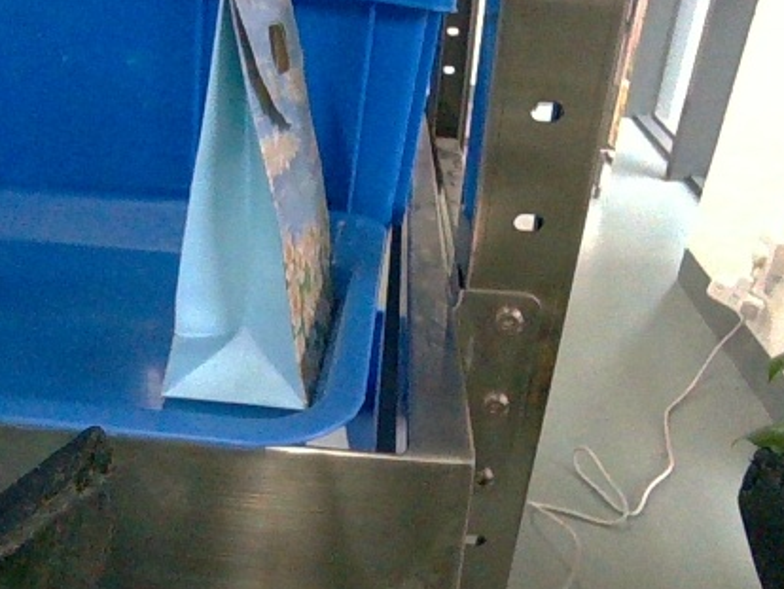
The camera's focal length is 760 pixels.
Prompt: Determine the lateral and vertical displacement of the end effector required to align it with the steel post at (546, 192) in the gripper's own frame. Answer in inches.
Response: right: 2.6 inches, down: 2.3 inches

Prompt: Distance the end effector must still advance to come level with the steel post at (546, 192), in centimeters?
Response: 22.1 centimeters

